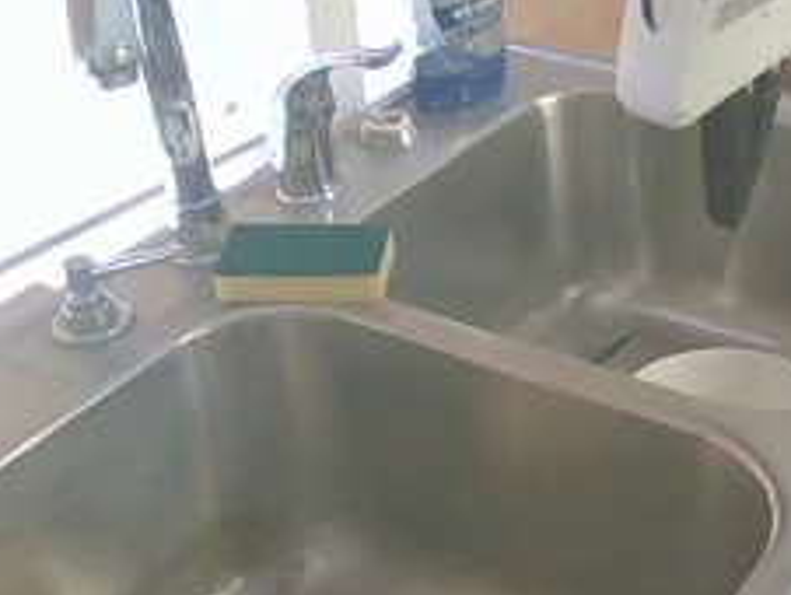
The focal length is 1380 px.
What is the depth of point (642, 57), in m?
0.624
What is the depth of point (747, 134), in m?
0.717
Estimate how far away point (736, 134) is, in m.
0.712
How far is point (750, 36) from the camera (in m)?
0.662
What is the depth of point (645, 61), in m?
0.624
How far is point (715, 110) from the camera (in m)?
0.711
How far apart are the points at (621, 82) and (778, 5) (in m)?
0.099
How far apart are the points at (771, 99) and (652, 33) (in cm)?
13.1
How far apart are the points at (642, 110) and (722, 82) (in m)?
0.046
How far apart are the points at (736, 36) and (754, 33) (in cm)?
1.8
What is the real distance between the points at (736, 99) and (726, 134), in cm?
2.7
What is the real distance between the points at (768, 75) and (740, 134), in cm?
3.4
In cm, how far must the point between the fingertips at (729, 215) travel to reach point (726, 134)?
6.0
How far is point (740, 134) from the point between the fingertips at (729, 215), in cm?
6.4
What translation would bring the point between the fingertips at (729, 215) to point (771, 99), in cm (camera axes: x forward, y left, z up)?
-3.6, -1.8, 5.8
